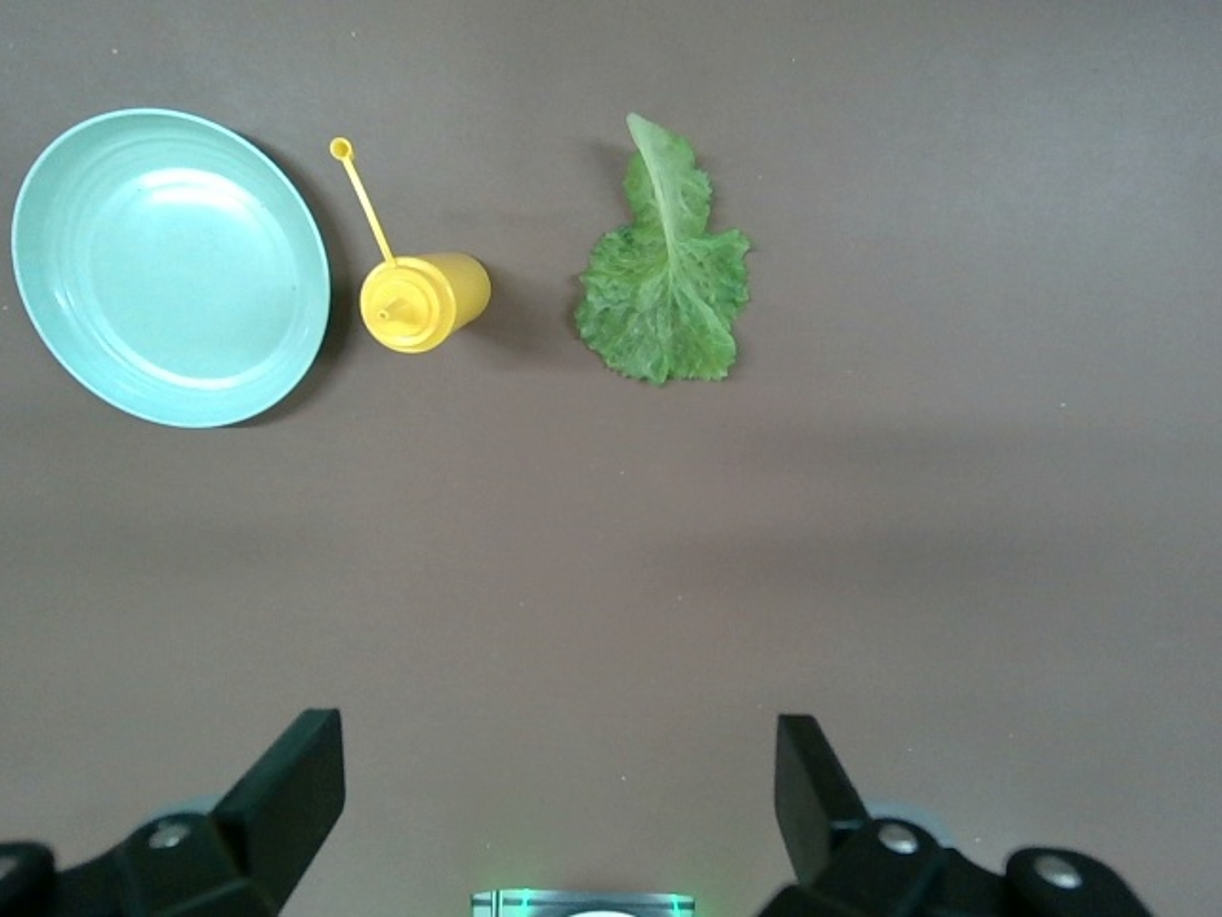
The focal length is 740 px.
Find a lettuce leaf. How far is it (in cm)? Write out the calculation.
Position in the image: (663, 281)
Opposite edges: (640, 378), (702, 171)
Apparent size = √((702 − 640)² + (378 − 171)²) = 216 px
Actual size ≈ 13.9 cm
Distance = focal length × actual size / apparent size = 740 × 13.9 / 216 = 47.6 cm
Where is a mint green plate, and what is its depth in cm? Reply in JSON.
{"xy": [172, 258], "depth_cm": 48.4}
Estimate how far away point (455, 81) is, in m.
0.464
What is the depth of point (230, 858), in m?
0.107
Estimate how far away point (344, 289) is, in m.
0.498
